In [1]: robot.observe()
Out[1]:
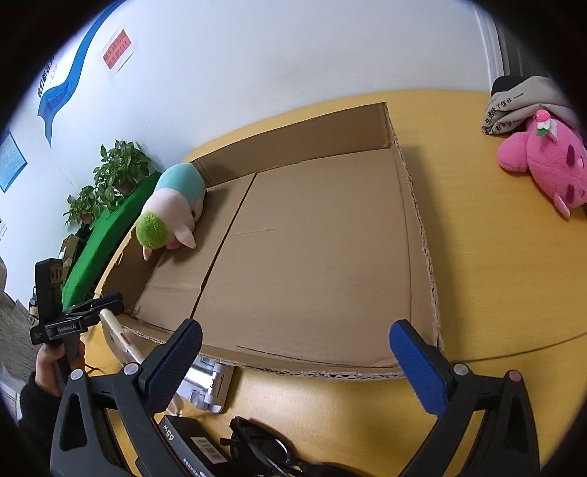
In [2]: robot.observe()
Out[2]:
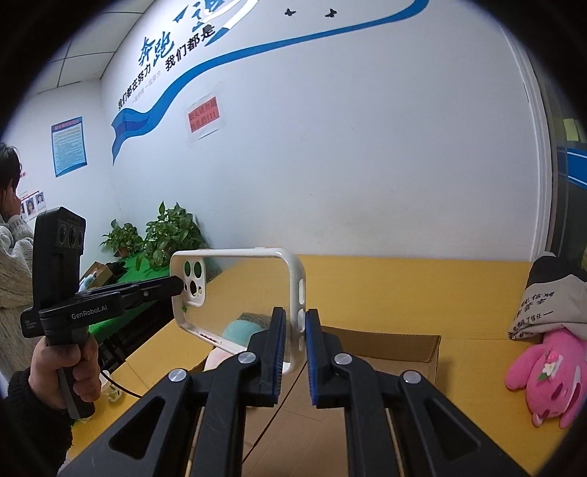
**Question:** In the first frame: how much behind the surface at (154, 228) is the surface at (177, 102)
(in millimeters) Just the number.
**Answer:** 452

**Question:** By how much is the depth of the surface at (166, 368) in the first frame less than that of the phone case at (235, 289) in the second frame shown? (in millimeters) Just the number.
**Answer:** 104

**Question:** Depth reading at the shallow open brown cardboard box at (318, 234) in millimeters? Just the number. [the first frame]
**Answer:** 274

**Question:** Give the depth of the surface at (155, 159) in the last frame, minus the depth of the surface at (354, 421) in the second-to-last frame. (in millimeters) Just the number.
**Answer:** 1086

